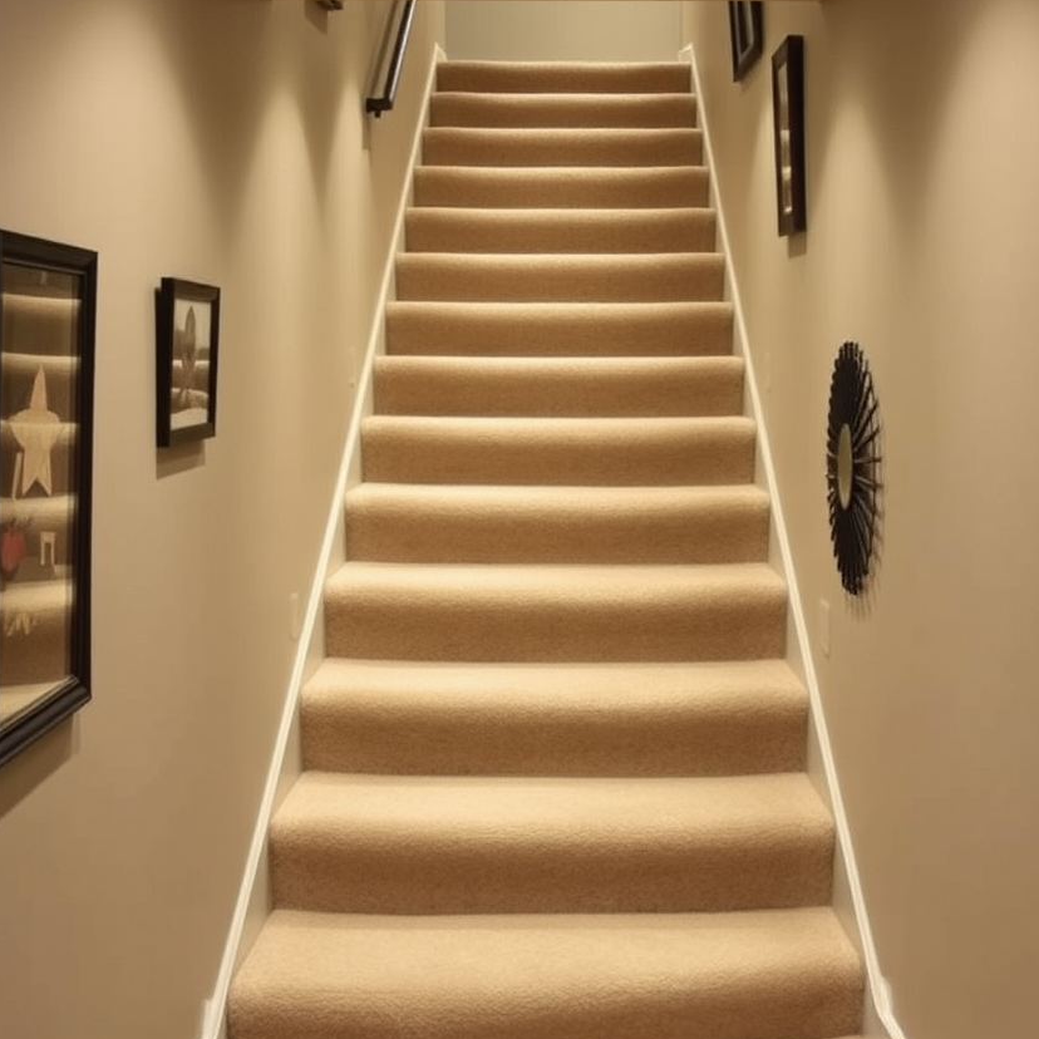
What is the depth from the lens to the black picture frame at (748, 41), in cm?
420.3
